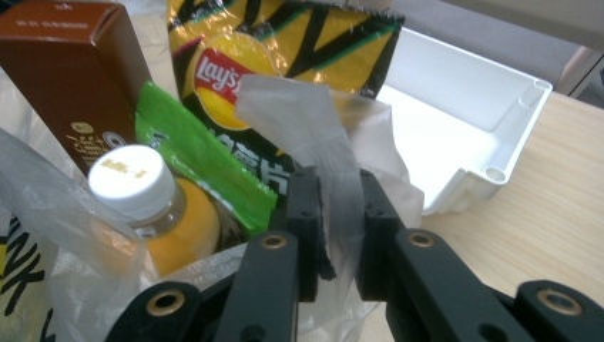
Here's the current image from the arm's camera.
Input: Could you work out the distance between the spot at (150, 278) and the spot at (591, 234)? I need it in centimeters. Return JSON.
Output: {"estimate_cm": 40.2}
Input: Report the depth value at the spot at (150, 278). I need it in centimeters. Return JSON.
Output: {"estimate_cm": 13.2}
Input: So is the spot at (570, 244) further from the camera than 17 cm, would you say? Return JSON.
Output: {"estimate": true}
Input: Work out how much farther the spot at (475, 20) lies from the camera than the spot at (591, 234) does. I need it in centimeters. Return JSON.
Output: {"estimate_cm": 179.2}
